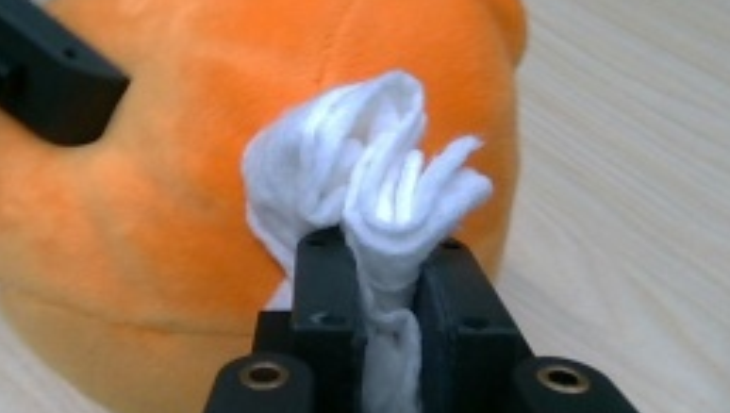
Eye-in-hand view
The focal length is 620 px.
<question>Depth estimate for point (190, 151), please. No need to be exact. Say it as you would aloud.</question>
<answer>five inches</answer>
<question>Tell me the distance between point (148, 247) and point (589, 173). No need to be exact. Say it as you would aloud.</question>
<answer>eight inches</answer>
<question>Check whether the distance from the camera to point (185, 275) is below 3 inches.</question>
<answer>no</answer>
